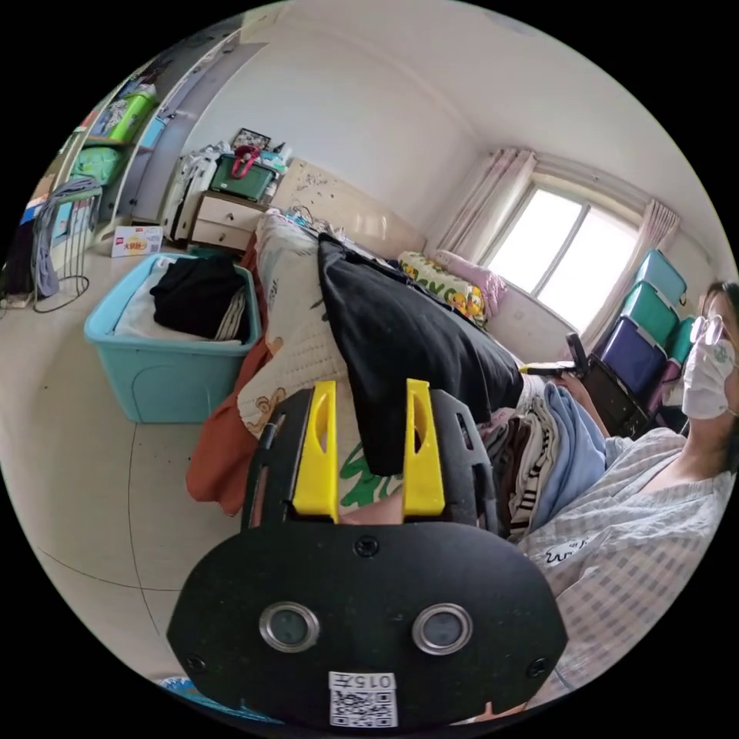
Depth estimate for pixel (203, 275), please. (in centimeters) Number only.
51.8
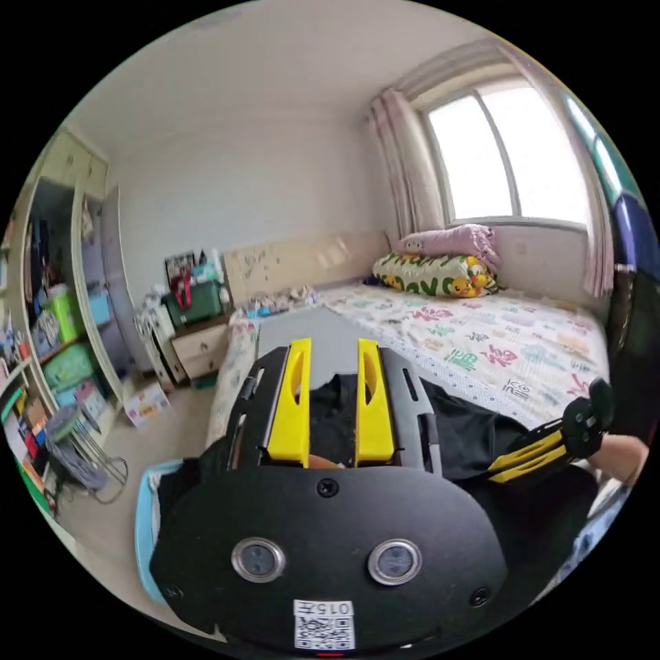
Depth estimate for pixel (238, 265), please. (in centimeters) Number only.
208.6
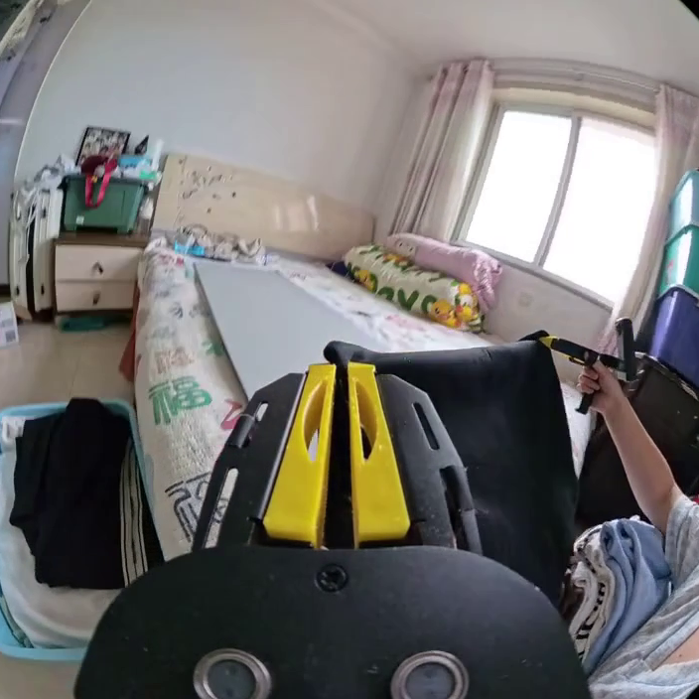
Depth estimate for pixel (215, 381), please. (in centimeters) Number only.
52.2
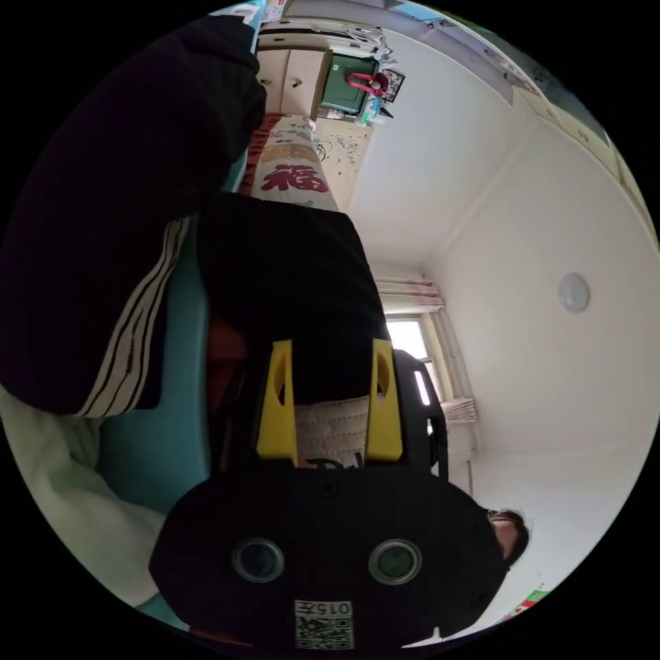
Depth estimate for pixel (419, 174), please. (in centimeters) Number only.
194.7
